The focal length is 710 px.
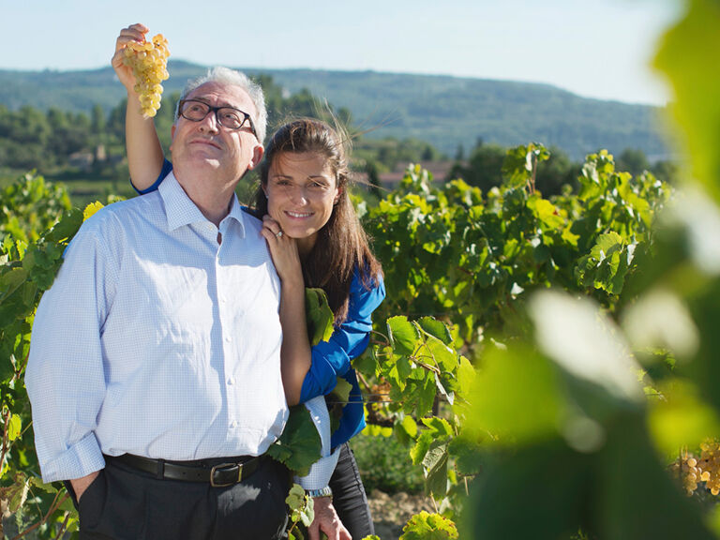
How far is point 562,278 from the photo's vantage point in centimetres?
406

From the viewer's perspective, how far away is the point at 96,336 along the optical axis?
72.6 inches

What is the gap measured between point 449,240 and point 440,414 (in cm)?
297

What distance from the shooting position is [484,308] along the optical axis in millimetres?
4059

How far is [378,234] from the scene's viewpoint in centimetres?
409

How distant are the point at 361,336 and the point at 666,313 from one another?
2.04m

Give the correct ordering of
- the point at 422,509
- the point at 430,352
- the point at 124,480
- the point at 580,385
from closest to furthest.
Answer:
the point at 580,385, the point at 124,480, the point at 430,352, the point at 422,509

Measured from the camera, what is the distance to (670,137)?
316 mm

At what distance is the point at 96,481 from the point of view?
187 cm

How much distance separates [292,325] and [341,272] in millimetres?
294

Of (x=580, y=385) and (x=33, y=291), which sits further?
(x=33, y=291)

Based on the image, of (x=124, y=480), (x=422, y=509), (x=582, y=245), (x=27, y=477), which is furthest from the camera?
(x=422, y=509)

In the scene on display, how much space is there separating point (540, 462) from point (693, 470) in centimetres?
215

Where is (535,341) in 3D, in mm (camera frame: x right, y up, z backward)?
(89, -36, -360)

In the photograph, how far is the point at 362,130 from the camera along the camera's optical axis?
2514mm

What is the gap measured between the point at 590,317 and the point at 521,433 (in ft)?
0.23

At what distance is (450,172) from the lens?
48.5 metres

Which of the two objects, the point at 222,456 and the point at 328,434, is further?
the point at 328,434

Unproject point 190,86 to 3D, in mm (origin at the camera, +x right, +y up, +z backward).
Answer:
(-570, 618, -2402)

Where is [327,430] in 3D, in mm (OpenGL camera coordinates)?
(-104, -519, -2299)

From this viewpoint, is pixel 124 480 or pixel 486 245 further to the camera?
pixel 486 245

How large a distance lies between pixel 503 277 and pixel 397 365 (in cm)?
189

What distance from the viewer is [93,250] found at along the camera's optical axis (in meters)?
1.88
